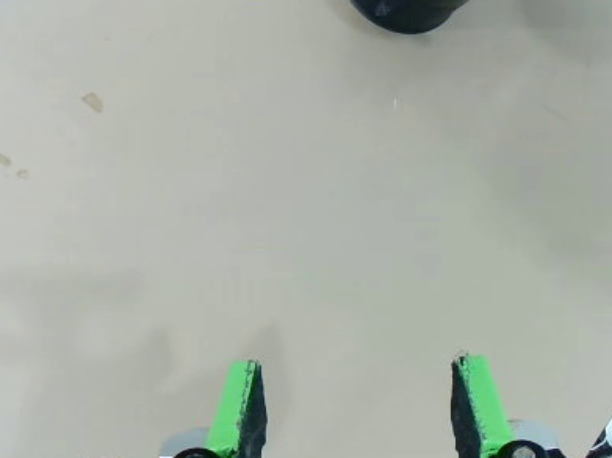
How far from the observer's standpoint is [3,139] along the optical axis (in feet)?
0.90

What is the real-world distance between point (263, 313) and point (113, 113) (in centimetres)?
13.6

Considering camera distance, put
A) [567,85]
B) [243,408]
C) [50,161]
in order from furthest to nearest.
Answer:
[567,85] > [50,161] > [243,408]

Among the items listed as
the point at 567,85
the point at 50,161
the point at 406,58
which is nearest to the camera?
the point at 50,161

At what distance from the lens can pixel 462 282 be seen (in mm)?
334

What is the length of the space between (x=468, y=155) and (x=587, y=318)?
0.15 metres

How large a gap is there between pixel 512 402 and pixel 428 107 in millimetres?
199

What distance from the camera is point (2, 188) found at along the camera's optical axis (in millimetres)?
275

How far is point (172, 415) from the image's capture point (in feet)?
0.97

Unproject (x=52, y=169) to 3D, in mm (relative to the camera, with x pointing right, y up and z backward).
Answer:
(-135, 32, -281)

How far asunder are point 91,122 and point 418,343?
225mm

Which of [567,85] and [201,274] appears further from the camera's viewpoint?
[567,85]

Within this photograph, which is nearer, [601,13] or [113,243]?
[113,243]

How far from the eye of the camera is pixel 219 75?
11.85 inches

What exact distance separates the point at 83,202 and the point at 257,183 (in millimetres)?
94

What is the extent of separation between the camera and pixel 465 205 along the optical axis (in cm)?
33.4

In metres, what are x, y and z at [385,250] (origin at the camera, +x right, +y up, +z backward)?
(0.046, -0.013, -0.323)

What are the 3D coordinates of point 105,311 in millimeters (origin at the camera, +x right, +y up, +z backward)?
(-107, -44, -288)

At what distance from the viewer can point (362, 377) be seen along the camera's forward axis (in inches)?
12.63

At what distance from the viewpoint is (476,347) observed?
33.7 centimetres

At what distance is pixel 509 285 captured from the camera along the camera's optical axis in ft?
1.12

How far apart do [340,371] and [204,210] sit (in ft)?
0.39

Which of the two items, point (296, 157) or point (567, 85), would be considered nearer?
point (296, 157)
